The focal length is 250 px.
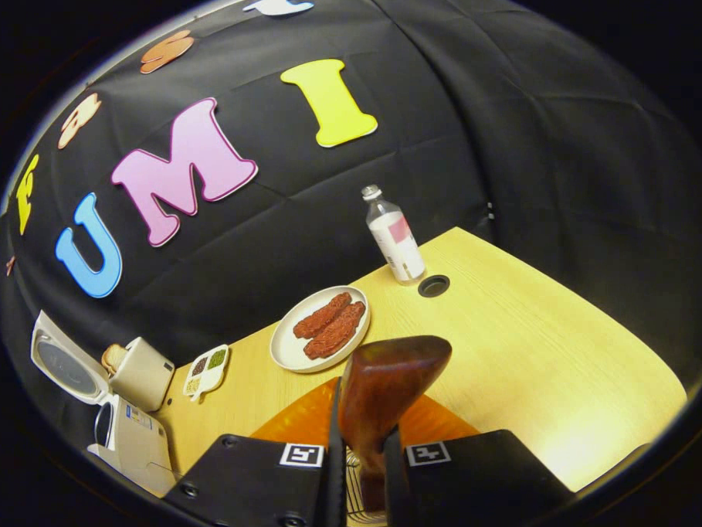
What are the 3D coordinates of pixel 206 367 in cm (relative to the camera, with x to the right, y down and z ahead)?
(-35.0, 27.8, 47.1)

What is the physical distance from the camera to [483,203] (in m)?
0.68

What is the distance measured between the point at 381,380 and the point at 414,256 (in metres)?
0.36

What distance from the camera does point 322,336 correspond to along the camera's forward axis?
387mm

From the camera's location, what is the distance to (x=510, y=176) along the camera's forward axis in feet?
1.87

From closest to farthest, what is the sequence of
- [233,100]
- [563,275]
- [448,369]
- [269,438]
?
[269,438]
[448,369]
[233,100]
[563,275]

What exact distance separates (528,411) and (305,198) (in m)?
0.60

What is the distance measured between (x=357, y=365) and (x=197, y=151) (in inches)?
25.39

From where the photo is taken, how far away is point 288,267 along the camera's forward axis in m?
0.61

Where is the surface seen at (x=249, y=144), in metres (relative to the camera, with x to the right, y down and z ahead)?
(-0.243, -0.321, 0.492)

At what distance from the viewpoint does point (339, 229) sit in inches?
24.00

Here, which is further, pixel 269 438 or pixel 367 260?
pixel 367 260

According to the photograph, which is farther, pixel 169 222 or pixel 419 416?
pixel 169 222

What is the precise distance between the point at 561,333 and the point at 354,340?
0.920ft

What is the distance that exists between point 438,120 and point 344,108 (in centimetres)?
27.4

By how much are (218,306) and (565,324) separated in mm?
742

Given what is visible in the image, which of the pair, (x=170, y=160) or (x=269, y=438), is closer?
(x=269, y=438)

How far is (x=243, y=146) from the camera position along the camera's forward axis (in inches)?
19.27

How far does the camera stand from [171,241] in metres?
0.52

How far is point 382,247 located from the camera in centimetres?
40.4

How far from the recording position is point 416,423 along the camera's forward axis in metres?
0.09

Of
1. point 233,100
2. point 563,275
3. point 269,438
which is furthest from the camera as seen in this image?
point 563,275

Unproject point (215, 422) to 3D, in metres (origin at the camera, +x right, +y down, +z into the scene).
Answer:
(-0.256, 0.328, 0.313)
